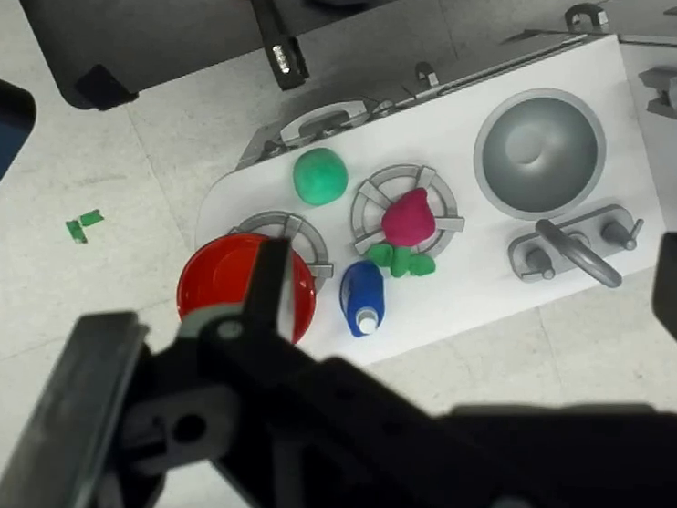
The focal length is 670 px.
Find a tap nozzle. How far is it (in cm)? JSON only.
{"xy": [581, 254], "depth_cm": 74.3}
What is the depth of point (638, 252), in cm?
90.5
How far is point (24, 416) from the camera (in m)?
1.392
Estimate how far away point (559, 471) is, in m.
0.084
